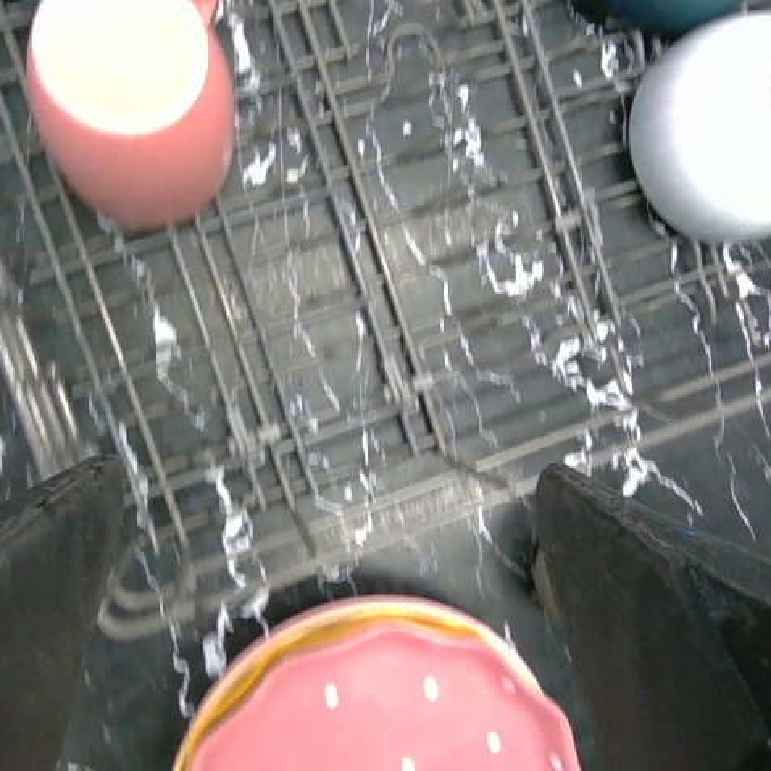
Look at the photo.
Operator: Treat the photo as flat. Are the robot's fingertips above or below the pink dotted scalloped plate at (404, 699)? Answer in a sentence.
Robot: The robot's fingertips appear above the pink dotted scalloped plate at (404, 699) in the photo.
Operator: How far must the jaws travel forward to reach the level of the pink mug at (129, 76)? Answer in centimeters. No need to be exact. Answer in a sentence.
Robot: The remaining forward travel before the fingers are even with the pink mug at (129, 76) is 15 centimeters.
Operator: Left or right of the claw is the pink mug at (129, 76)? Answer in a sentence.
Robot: The lateral correction needed for the pink mug at (129, 76) is to the left.
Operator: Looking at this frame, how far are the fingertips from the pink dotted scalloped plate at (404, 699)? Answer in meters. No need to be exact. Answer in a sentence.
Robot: Right now, the pink dotted scalloped plate at (404, 699) is 0.22 meters from the gripper tips.
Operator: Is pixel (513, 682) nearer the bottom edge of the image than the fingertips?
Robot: Yes.
